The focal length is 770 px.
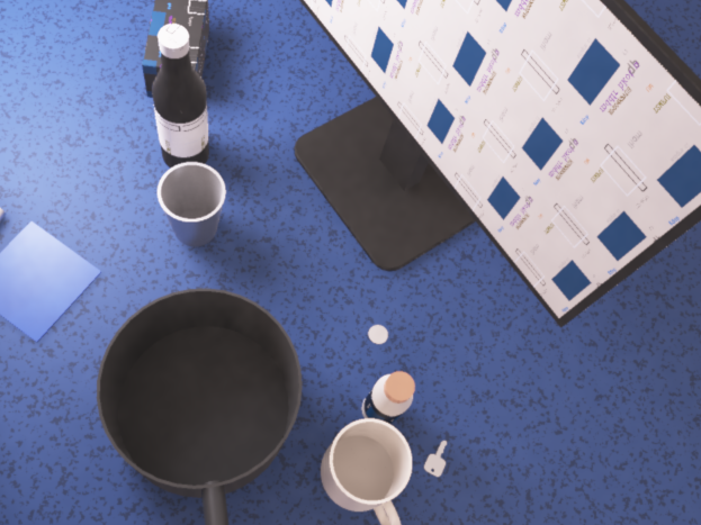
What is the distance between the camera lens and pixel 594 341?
0.960m

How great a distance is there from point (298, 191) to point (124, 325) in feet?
1.015

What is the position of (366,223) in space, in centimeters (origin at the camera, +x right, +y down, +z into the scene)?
(2.0, -5.0, 96.6)

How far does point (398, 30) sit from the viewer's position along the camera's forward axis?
0.790 meters

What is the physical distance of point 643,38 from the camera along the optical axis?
53.8cm

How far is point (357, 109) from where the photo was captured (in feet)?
3.377

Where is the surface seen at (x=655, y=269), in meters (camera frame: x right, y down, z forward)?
(0.396, 0.009, 1.012)

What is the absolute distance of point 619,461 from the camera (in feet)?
2.973

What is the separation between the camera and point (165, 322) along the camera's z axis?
33.16 inches

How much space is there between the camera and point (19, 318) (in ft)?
2.840

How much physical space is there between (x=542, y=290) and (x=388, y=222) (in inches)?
9.21

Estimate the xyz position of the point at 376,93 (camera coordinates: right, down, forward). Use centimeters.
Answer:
(3.0, -19.8, 90.0)

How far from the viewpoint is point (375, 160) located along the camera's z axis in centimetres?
100.3

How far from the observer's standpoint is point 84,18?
3.398ft

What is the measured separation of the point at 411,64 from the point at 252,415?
0.420 metres
